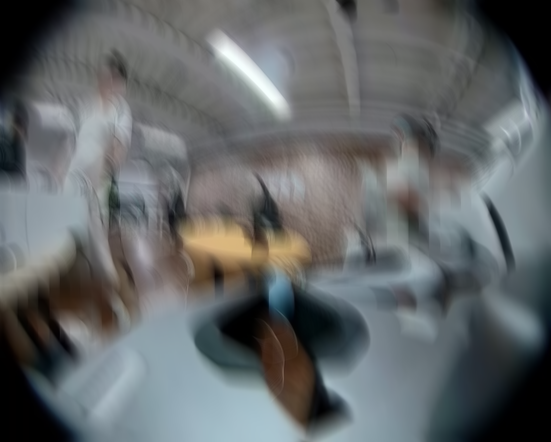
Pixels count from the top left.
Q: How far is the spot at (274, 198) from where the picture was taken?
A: around 2.61 m
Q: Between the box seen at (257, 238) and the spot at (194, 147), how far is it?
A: around 4.36 m
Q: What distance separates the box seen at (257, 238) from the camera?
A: around 0.82 m
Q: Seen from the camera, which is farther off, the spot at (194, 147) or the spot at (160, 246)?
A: the spot at (194, 147)
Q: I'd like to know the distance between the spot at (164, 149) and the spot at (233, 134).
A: around 3.24 m
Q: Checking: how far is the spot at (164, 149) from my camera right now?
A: around 3.58 m
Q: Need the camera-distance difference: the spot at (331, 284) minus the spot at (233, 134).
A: around -2.60 m
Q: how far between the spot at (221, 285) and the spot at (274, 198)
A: around 1.81 m
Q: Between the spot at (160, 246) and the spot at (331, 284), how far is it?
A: around 3.08 m
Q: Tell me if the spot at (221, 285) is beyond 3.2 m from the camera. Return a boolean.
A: false
